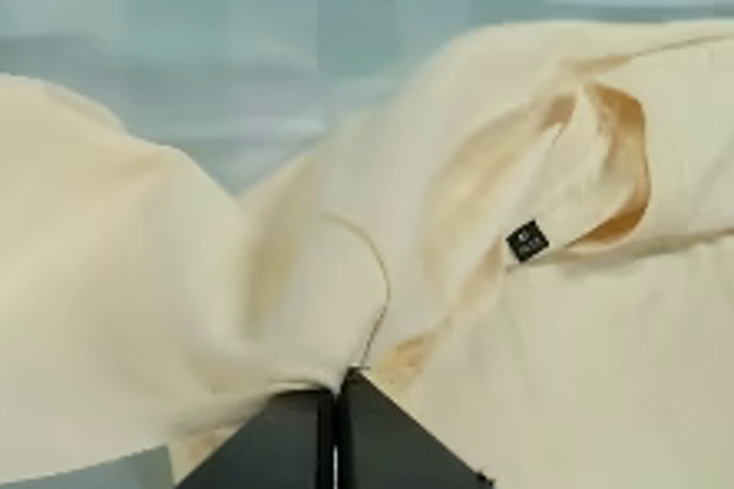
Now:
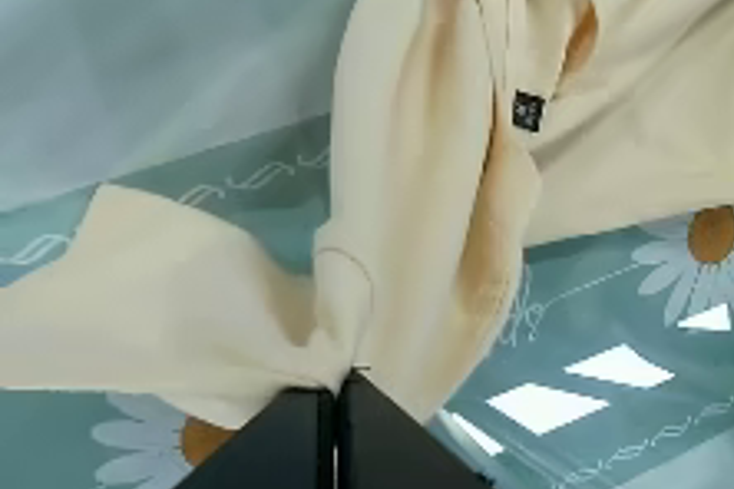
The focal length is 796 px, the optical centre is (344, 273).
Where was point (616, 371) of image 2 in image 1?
out of view
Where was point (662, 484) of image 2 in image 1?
out of view
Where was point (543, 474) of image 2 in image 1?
out of view
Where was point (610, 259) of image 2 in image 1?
out of view
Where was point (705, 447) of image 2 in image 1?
out of view
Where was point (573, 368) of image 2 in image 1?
out of view
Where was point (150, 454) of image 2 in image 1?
out of view
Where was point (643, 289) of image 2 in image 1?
out of view
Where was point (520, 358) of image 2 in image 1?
out of view
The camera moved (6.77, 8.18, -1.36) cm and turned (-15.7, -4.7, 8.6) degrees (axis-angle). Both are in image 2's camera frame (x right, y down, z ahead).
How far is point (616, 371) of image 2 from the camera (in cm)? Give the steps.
Match in image 1: out of view, so can't triangulate
Depth by eye: about 46.8 cm
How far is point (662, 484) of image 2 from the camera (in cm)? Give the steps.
Match in image 1: out of view, so can't triangulate
Depth by eye: about 49.9 cm
